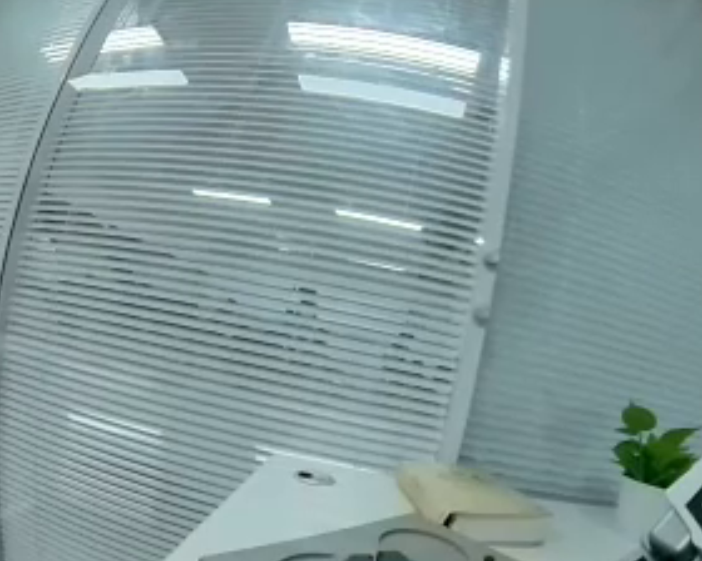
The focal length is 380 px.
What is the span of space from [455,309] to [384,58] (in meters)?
0.57

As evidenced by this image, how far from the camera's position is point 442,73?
2.638 ft

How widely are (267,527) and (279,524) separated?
0.055 feet

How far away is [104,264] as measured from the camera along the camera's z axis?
75.4 centimetres

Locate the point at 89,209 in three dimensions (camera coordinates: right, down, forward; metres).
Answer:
(-0.581, -0.184, 0.786)

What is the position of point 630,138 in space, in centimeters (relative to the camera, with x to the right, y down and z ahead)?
(62.7, -36.2, 76.0)

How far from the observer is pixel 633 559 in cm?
14.8

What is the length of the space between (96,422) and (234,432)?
319 millimetres

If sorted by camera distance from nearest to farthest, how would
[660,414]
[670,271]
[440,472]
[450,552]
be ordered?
[450,552]
[440,472]
[660,414]
[670,271]

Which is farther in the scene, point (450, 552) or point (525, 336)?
point (525, 336)

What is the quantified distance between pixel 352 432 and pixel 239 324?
29.4 cm

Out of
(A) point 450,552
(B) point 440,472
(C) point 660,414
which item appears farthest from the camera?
(C) point 660,414

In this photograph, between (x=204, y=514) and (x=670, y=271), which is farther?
(x=670, y=271)

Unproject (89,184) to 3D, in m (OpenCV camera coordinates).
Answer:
(-0.592, -0.245, 0.801)

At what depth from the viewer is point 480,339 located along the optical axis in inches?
26.20

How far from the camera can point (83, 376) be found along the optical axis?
70.4cm

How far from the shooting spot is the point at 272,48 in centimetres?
84.3

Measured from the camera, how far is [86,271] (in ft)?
2.47

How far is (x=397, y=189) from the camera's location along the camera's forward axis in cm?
74.7

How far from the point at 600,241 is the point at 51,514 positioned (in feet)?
4.48

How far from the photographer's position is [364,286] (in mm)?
708

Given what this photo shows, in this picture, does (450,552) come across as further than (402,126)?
No

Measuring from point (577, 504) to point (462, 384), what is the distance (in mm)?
347
